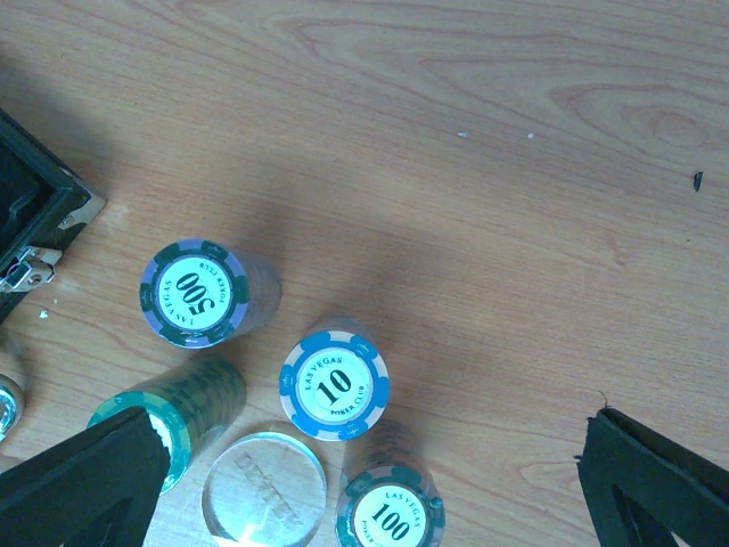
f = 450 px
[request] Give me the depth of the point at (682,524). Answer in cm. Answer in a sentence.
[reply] The point at (682,524) lies at roughly 6.3 centimeters from the camera.
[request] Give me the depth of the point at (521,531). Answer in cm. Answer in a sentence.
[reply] The point at (521,531) lies at roughly 22.7 centimeters from the camera.
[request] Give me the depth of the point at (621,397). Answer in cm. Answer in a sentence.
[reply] The point at (621,397) lies at roughly 22.8 centimeters from the camera.
